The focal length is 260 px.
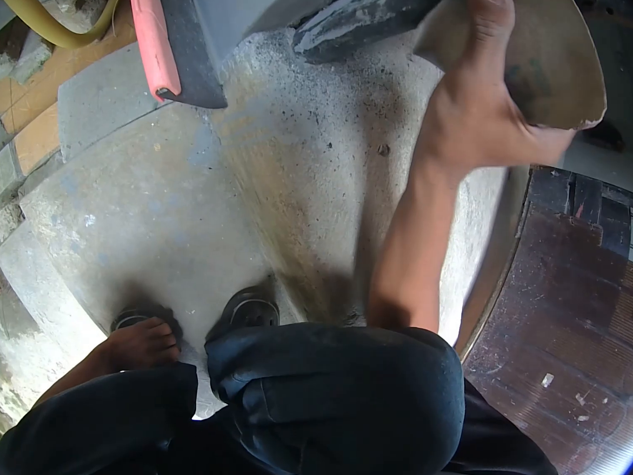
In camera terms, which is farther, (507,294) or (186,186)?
(507,294)

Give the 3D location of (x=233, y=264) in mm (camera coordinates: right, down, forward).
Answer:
(-141, 47, 421)

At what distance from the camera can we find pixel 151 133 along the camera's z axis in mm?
284

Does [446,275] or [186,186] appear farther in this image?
[446,275]

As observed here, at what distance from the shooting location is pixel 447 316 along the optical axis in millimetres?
488

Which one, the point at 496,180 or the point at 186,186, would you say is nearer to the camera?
the point at 186,186

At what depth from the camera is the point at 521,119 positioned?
85 mm

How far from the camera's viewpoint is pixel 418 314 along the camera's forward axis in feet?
0.754

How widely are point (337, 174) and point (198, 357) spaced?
0.446m

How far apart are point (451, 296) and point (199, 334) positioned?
19.88 inches

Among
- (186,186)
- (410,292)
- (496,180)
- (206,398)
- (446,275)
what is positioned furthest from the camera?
(496,180)

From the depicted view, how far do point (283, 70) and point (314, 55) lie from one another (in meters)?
0.030

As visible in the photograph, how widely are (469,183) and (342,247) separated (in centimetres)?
41.5

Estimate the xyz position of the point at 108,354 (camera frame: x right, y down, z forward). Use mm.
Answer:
(-311, 177, 259)

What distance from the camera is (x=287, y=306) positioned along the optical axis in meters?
0.510

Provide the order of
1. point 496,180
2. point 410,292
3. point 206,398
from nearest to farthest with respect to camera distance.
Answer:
point 410,292 → point 206,398 → point 496,180

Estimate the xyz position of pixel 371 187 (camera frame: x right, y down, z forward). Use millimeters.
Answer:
(60, -54, 270)

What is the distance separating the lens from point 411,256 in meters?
0.198

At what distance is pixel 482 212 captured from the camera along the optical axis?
0.586 meters

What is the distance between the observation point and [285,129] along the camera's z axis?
0.203m

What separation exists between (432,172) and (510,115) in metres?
0.066

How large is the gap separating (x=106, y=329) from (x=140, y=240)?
0.187 metres

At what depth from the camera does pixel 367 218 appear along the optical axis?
28.0 centimetres
